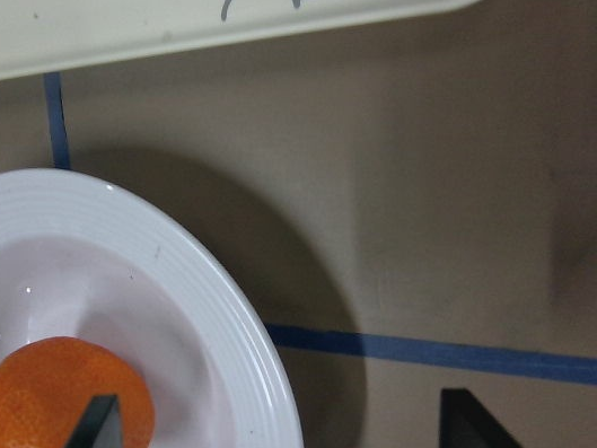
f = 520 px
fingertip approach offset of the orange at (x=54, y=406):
4 centimeters.
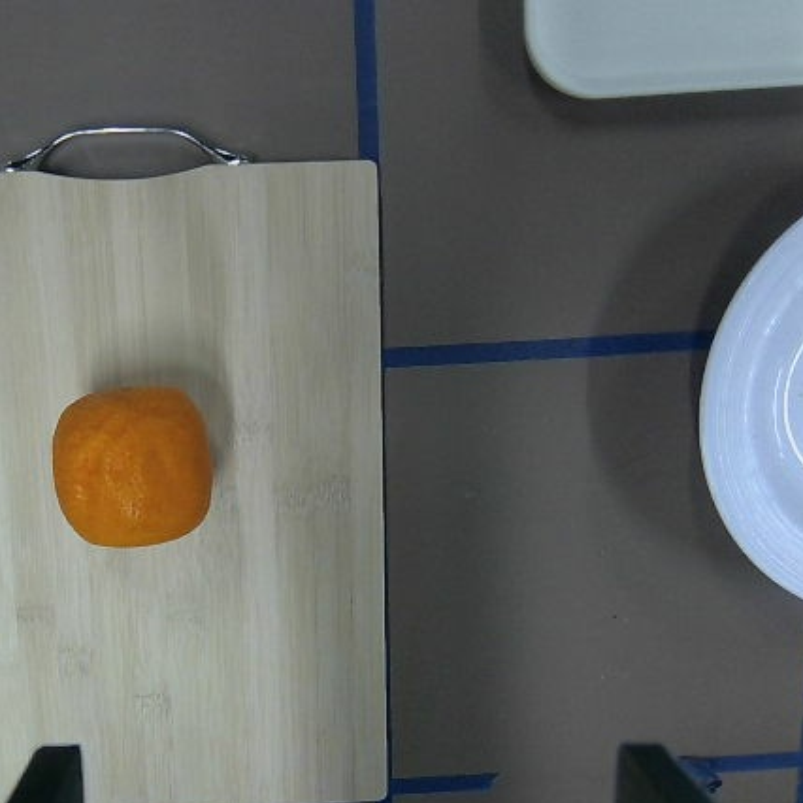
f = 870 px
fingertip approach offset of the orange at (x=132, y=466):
21 centimeters.
